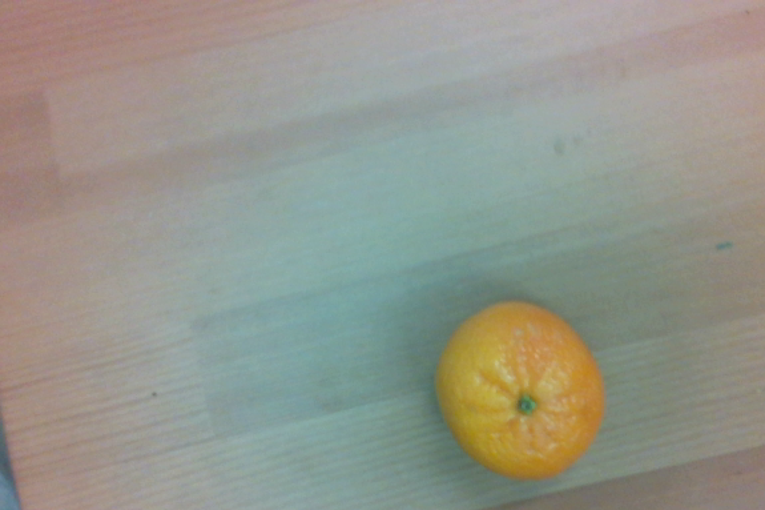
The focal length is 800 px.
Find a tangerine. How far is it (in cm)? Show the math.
Position in the image: (520, 389)
Opposite edges: (457, 329), (582, 454)
Apparent size = √((582 - 457)² + (454 - 329)²) = 177 px
Real size ≈ 4.9 cm
Distance = focal length · real size / apparent size = 800 · 4.9 / 177 = 22.1 cm
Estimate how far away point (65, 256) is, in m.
0.25
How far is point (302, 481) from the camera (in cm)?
24.7
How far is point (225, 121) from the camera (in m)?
0.25
